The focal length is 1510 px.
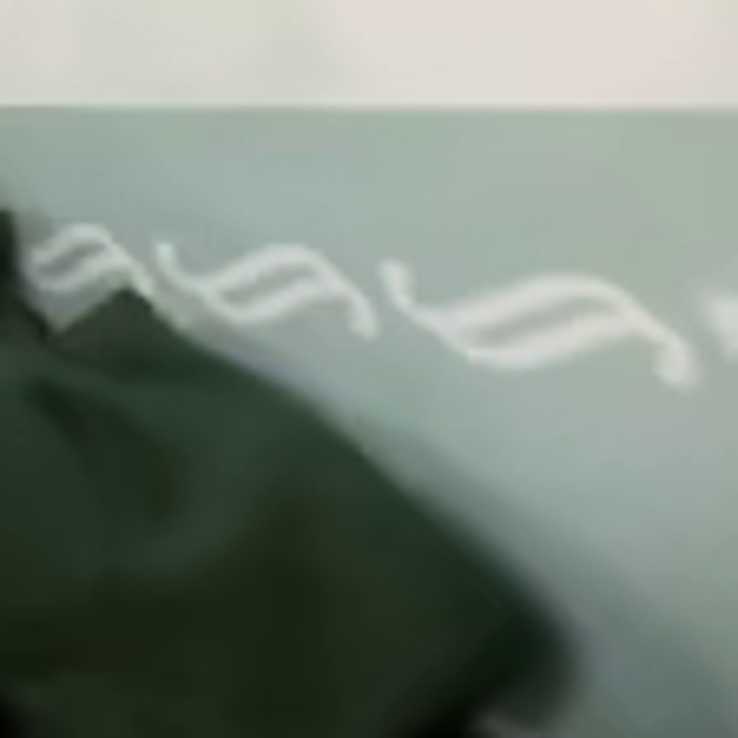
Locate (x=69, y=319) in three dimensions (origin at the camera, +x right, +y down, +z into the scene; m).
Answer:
(-0.039, -0.007, 0.193)

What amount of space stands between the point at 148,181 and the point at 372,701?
68 millimetres

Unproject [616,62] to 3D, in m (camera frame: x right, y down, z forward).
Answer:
(0.020, -0.025, 0.127)

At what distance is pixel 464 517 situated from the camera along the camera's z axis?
0.508ft

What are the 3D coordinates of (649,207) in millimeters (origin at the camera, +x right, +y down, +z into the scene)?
(23, -13, 132)

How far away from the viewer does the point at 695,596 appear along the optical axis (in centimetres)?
14.5

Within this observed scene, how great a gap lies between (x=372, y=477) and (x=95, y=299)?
5.4 centimetres

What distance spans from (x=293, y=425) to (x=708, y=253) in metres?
0.05

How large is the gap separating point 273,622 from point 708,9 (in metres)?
0.07

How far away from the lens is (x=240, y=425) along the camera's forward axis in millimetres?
158

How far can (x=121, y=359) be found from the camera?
0.18m

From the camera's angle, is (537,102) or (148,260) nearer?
(537,102)

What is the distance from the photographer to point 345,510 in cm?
15.1

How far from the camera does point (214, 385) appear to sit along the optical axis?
0.551 feet

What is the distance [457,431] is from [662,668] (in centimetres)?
3.0

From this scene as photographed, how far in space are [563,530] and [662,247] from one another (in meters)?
0.03

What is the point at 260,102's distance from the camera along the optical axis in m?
0.16

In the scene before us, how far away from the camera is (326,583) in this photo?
0.15 meters

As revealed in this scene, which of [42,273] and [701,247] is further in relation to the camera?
[42,273]

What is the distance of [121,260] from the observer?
0.19 meters
